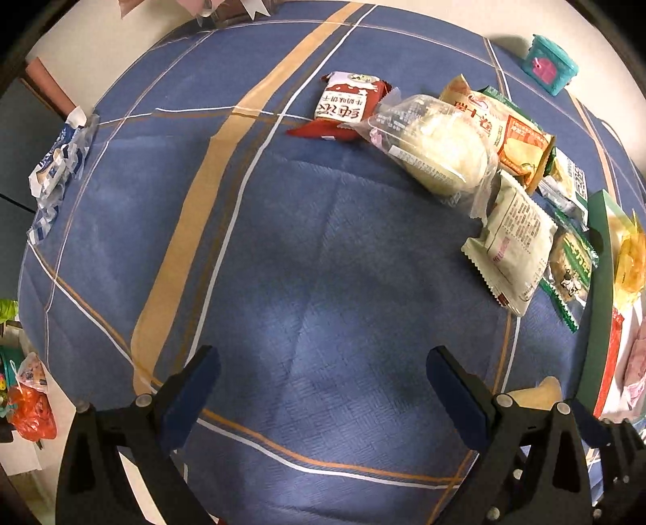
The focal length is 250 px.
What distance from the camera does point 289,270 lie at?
0.144 m

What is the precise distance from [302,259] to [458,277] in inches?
3.79

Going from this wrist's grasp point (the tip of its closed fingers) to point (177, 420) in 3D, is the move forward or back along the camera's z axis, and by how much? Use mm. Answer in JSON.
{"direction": "back", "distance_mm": 74}

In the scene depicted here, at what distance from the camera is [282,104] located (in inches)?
6.79

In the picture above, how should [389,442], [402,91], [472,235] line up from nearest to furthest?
[389,442]
[472,235]
[402,91]

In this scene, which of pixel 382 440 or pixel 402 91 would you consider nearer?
pixel 382 440

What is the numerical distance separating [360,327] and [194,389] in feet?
0.303

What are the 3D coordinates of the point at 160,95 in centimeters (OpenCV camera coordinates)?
(-20.7, -23.2, 20.1)

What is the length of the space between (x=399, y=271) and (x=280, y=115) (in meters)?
0.154

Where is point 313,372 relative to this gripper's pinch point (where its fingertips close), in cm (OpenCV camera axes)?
(-0.4, 1.8, 0.1)

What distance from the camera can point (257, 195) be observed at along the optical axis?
15.5cm

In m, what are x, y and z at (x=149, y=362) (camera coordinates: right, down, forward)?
(-0.122, 0.060, 0.137)

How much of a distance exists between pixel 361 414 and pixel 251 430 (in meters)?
0.067

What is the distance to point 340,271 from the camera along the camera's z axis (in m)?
0.142

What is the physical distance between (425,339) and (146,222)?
0.218 m

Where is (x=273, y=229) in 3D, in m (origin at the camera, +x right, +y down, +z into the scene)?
(-0.030, -0.030, 0.150)

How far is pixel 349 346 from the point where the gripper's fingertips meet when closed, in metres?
0.016

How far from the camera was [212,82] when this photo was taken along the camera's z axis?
0.192 metres

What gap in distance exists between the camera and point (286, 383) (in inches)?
5.17

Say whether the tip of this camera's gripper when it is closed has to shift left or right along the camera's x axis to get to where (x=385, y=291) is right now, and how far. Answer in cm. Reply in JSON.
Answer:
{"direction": "right", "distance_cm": 3.6}

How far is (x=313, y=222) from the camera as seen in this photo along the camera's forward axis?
0.149m

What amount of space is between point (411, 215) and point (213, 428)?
184 mm

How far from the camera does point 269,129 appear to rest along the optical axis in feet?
0.549

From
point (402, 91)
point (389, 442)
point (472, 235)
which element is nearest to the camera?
point (389, 442)

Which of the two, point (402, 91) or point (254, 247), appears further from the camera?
point (402, 91)

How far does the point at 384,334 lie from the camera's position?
13.3 cm

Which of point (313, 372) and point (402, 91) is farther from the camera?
point (402, 91)
